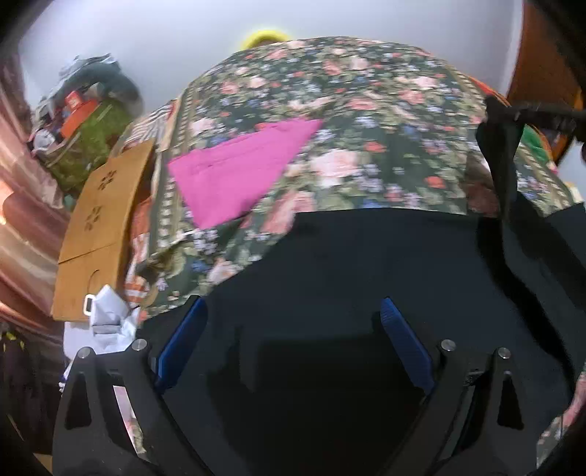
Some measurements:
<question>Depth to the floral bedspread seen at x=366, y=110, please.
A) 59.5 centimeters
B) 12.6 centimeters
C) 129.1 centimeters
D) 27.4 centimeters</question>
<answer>D)</answer>
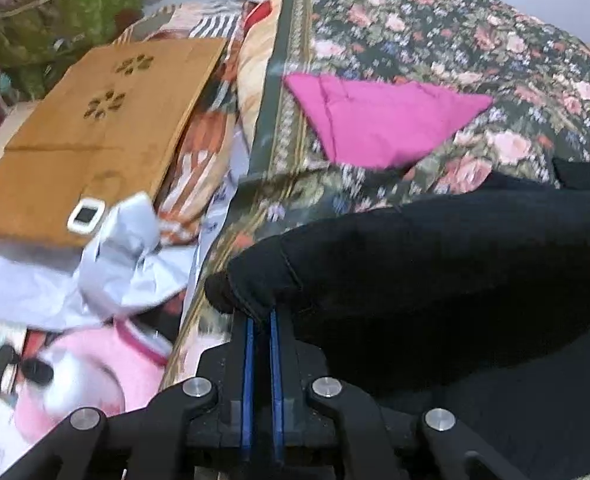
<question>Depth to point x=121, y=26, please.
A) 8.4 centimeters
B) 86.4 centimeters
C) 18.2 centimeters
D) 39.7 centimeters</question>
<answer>B)</answer>
